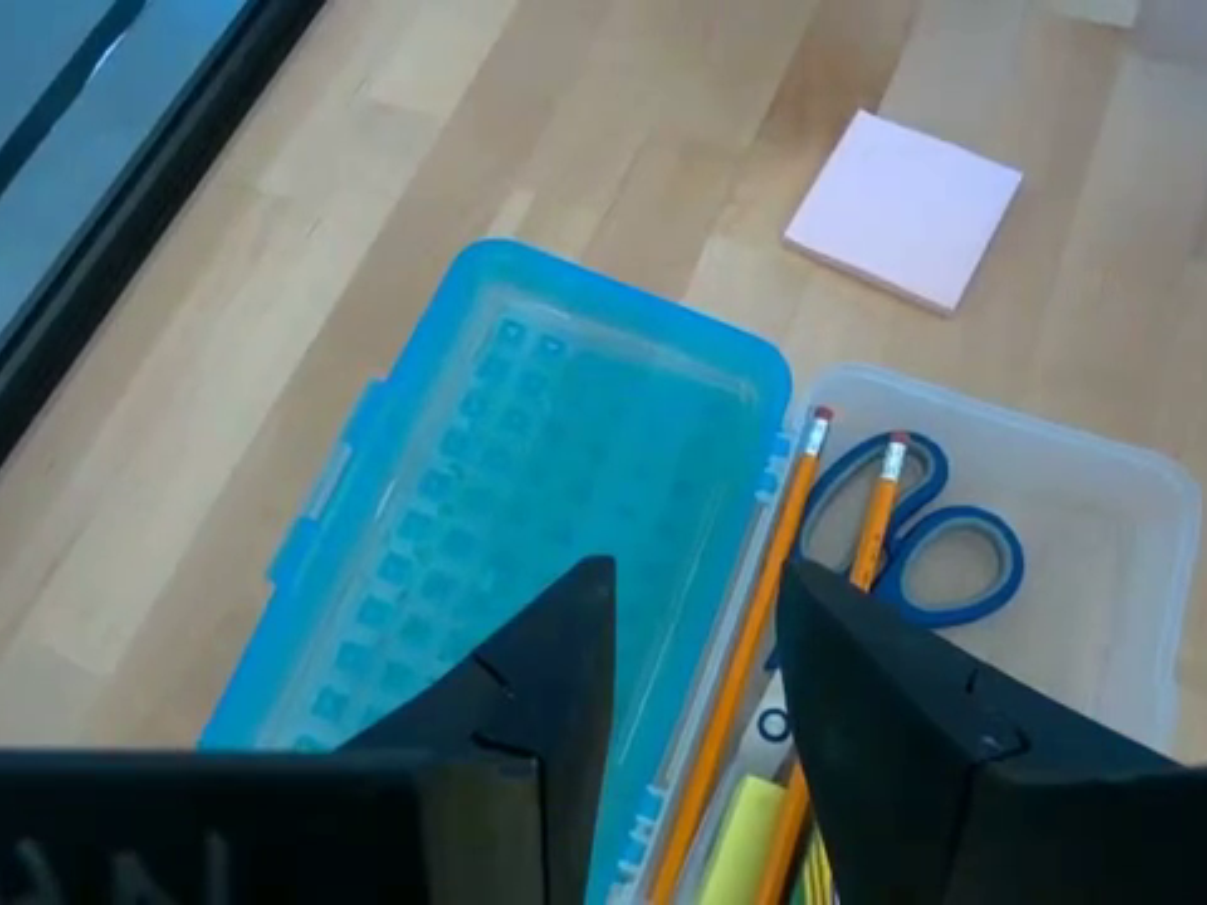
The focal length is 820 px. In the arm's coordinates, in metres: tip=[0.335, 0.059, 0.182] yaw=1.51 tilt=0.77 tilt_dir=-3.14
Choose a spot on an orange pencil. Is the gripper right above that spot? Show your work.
Orange pencil: pixel (738, 669)
Going straight down, the gripper lands at: (693, 734)
Error right in the picture ≈ 0.016 m
Error up in the picture ≈ 0.021 m
Picture right, in the arm's axes = (cos(yaw), sin(yaw)) = (cos(1.51), sin(1.51)) = (0.061, 0.998)
Picture up, in the arm's axes = (-sin(yaw), cos(yaw)) = (-0.998, 0.061)
Move = error right × picture right + error up × picture up = 0.016 × (0.061, 0.998) + 0.021 × (-0.998, 0.061) = (-0.020, 0.017) m
Goal = tip + move = (0.335, 0.059) + (-0.020, 0.017) = (0.315, 0.076) m
Distance to move = √((-0.020)² + 0.017²) = 0.026 m
Lined up (within 0.02 m)? 0.026 ≥ 0.02, so no
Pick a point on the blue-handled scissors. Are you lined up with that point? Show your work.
Blue-handled scissors: pixel (916, 531)
Going straight down, the gripper lands at: (693, 734)
Error right in the picture ≈ 0.082 m
Error up in the picture ≈ 0.068 m
Picture right, in the arm's axes = (cos(yaw), sin(yaw)) = (cos(1.51), sin(1.51)) = (0.061, 0.998)
Picture up, in the arm's axes = (-sin(yaw), cos(yaw)) = (-0.998, 0.061)
Move = error right × picture right + error up × picture up = 0.082 × (0.061, 0.998) + 0.068 × (-0.998, 0.061) = (-0.063, 0.086) m
Goal = tip + move = (0.335, 0.059) + (-0.063, 0.086) = (0.272, 0.145) m
Distance to move = √((-0.063)² + 0.086²) = 0.107 m
Lined up (within 0.02 m)? 0.107 ≥ 0.02, so no
